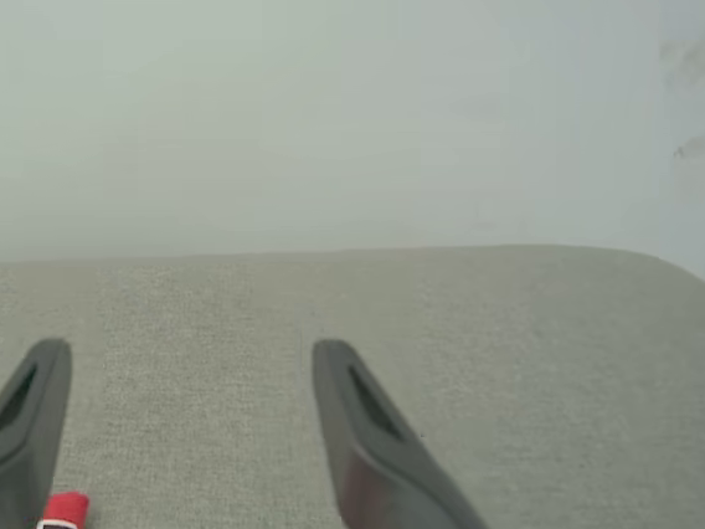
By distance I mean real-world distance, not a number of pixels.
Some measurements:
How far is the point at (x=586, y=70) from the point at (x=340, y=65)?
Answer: 22.7 cm
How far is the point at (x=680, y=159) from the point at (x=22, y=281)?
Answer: 64.6 cm
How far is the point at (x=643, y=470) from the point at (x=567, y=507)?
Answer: 5.0 cm
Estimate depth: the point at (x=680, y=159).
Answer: 71.4 cm
